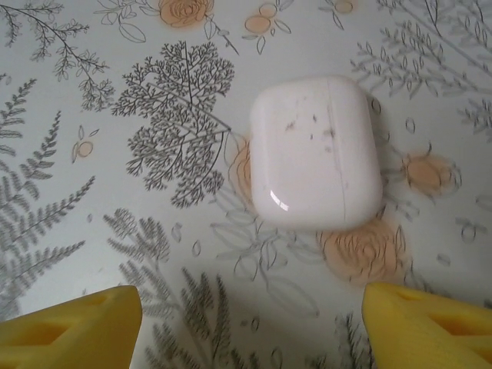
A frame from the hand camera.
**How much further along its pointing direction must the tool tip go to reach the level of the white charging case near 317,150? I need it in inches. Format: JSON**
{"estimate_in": 1.0}

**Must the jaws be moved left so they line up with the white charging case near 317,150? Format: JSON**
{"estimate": false}

